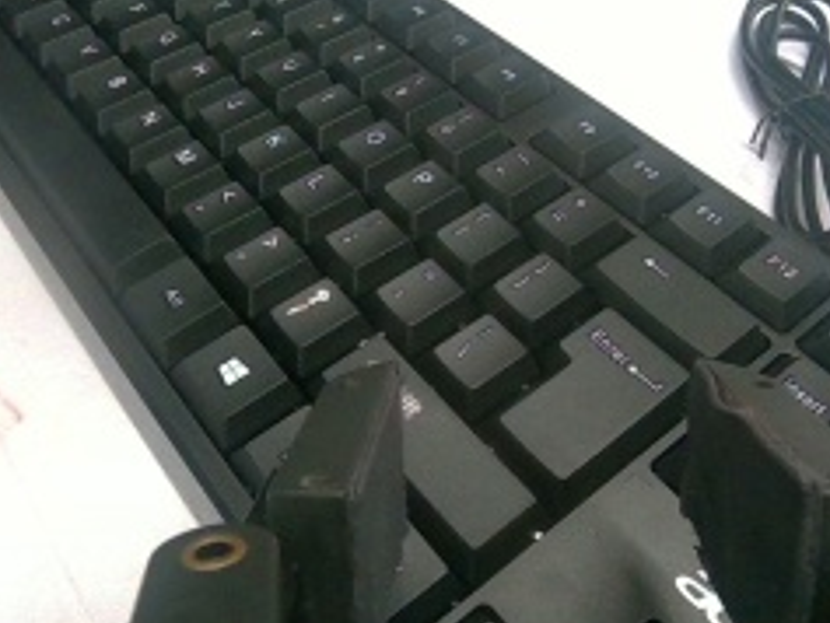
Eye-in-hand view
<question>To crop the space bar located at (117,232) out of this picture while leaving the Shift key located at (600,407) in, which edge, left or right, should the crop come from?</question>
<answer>left</answer>
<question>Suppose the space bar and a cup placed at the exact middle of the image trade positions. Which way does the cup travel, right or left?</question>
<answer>left</answer>
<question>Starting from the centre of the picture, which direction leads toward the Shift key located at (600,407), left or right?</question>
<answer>right</answer>
